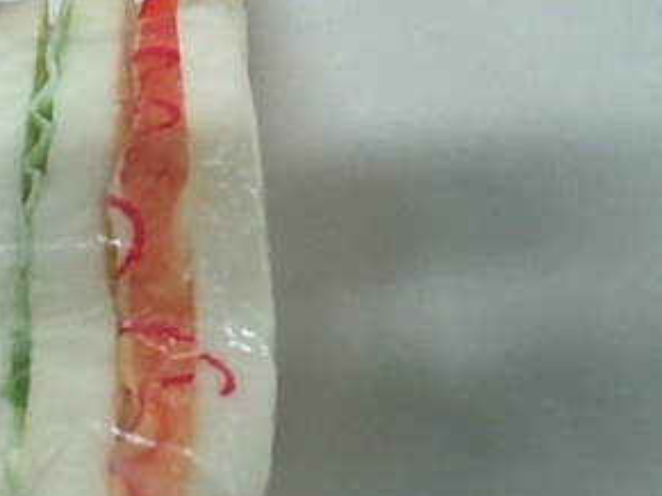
The distance between the lens and the surface at (447, 360) is 0.220 m.
From the viewpoint of this photo, the surface at (365, 335) is 0.217 m away.
The surface at (353, 385) is farther from the camera than the surface at (151, 51) by 0.080 m.
The camera is separated from the surface at (399, 442) by 0.223 m.
